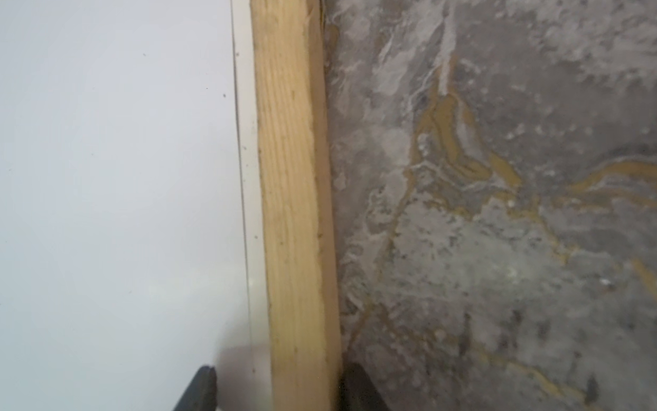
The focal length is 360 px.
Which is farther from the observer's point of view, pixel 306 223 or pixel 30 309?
pixel 30 309

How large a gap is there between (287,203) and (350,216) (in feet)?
0.079

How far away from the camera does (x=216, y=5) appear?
10.3cm

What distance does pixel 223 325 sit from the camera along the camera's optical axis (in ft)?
0.352

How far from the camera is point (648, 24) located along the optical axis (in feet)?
0.293

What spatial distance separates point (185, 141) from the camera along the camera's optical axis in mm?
105

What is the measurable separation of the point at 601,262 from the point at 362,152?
0.059 meters

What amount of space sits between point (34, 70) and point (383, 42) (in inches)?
4.84

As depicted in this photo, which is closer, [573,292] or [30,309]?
[573,292]

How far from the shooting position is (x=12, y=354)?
0.116 meters

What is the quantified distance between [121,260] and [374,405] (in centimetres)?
8.6

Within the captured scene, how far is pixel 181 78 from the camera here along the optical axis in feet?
0.343

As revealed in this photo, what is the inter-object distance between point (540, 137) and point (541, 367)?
51 millimetres

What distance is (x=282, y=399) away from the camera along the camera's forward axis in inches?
3.25

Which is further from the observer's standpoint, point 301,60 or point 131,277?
point 131,277

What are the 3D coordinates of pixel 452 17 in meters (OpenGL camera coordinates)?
(0.032, 0.046, -0.095)

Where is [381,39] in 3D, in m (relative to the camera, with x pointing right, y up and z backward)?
(0.014, 0.043, -0.098)

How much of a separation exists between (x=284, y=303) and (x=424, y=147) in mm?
52

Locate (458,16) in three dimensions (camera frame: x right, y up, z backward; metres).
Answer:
(0.033, 0.046, -0.095)

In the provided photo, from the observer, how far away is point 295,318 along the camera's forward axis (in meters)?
0.082

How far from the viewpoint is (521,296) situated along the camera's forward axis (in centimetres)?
9.5
